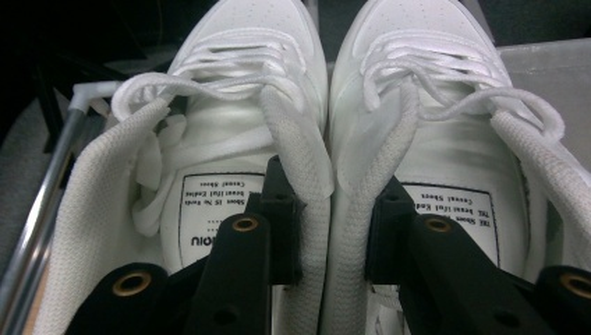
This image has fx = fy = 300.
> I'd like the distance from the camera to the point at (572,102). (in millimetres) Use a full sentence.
Seen from the camera, the point at (572,102) lies at a depth of 200 millimeters.
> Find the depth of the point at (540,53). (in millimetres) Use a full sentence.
The point at (540,53) has a depth from the camera of 215 millimeters.
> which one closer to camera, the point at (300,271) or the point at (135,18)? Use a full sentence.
The point at (300,271) and the point at (135,18) differ in depth, and the closer of them is the point at (300,271).
